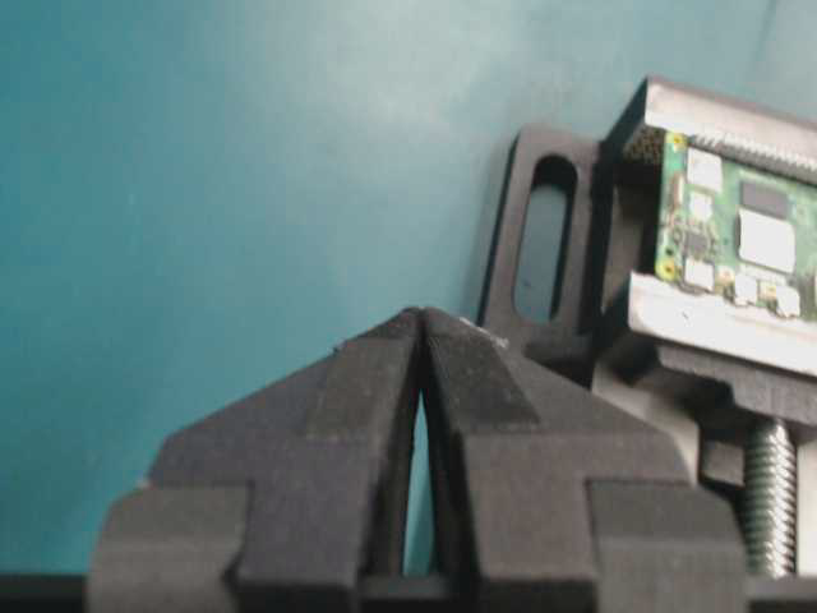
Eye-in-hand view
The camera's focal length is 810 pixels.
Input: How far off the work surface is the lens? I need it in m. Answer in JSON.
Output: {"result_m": 0.25}
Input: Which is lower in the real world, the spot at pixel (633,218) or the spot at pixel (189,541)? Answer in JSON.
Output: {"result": "spot at pixel (633,218)"}
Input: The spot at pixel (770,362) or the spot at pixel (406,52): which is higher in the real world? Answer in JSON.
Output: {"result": "spot at pixel (770,362)"}
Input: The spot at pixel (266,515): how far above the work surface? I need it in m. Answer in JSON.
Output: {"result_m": 0.18}
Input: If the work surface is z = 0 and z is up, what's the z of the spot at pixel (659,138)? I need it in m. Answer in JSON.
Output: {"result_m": 0.05}
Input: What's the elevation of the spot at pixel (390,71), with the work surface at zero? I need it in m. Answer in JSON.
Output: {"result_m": 0.00}
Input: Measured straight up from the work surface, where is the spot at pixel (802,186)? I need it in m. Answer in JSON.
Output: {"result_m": 0.06}
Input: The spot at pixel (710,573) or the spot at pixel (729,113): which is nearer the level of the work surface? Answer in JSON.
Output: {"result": "spot at pixel (729,113)"}
